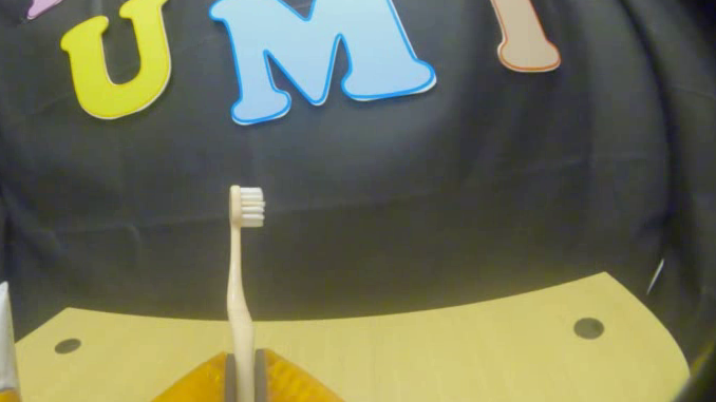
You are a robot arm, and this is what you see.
Q: is the surface at (463, 333) closer than 1000 millimeters to the camera
A: Yes
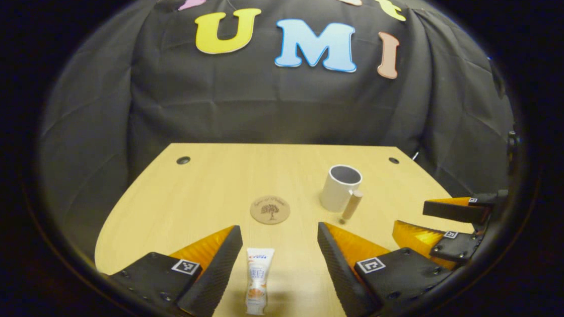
Q: is the surface at (389, 157) closer than 1300 millimeters to the camera
A: Yes
